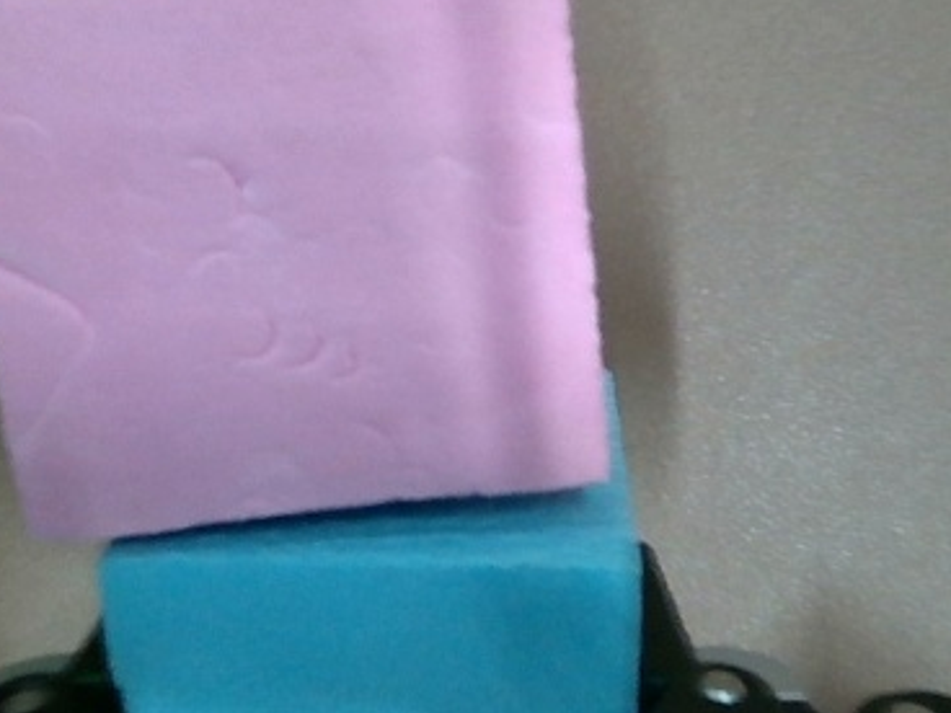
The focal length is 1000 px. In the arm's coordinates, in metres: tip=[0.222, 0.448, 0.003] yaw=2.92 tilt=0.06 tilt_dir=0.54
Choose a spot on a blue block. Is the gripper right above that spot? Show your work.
Blue block: pixel (399, 670)
Spot straight below the gripper: (400, 584)
Offset right in the picture ≈ 0.005 m
Offset up in the picture ≈ 0.020 m (as if seen from straight overhead; perspective puts the point's pixel below the landing spot)
Picture right, in the arm's axes = (cos(yaw), sin(yaw)) = (cos(2.92), sin(2.92)) = (-0.976, 0.220)
Picture up, in the arm's axes = (-sin(yaw), cos(yaw)) = (-0.220, -0.976)
Move = offset right · picture right + offset up · picture up = 0.005 · (-0.976, 0.220) + 0.020 · (-0.220, -0.976) = (-0.009, -0.018) m
Goal = tip + move = (0.222, 0.448) + (-0.009, -0.018) = (0.213, 0.430) m
Length of the move = √((-0.009)² + (-0.018)²) = 0.02012 m
Lined up (within 0.02 m)? 0.02012 ≥ 0.02, so no
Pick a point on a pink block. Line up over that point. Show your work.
Pink block: pixel (272, 192)
Spot straight below the gripper: (400, 584)
Offset right in the picture ≈ -0.006 m
Offset up in the picture ≈ 0.072 m
Picture right, in the arm's axes = (cos(yaw), sin(yaw)) = (cos(2.92), sin(2.92)) = (-0.976, 0.220)
Picture up, in the arm's axes = (-sin(yaw), cos(yaw)) = (-0.220, -0.976)
Move = offset right · picture right + offset up · picture up = -0.006 · (-0.976, 0.220) + 0.072 · (-0.220, -0.976) = (-0.010, -0.072) m
Goal = tip + move = (0.222, 0.448) + (-0.010, -0.072) = (0.212, 0.376) m
Length of the move = √((-0.010)² + (-0.072)²) = 0.073 m
Lined up already (within 0.02 m)? 0.073 ≥ 0.02, so no
